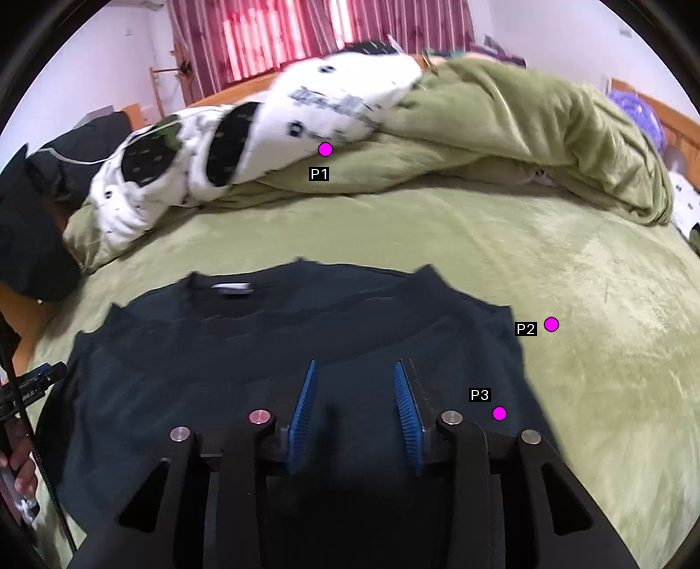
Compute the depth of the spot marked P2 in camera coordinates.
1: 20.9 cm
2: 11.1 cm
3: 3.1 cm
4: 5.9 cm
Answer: 1
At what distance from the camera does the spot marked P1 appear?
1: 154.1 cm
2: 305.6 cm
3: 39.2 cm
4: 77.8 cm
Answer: 3
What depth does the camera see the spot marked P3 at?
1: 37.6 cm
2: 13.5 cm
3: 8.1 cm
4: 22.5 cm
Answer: 2
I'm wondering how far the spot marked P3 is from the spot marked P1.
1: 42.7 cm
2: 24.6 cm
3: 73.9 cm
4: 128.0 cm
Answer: 1
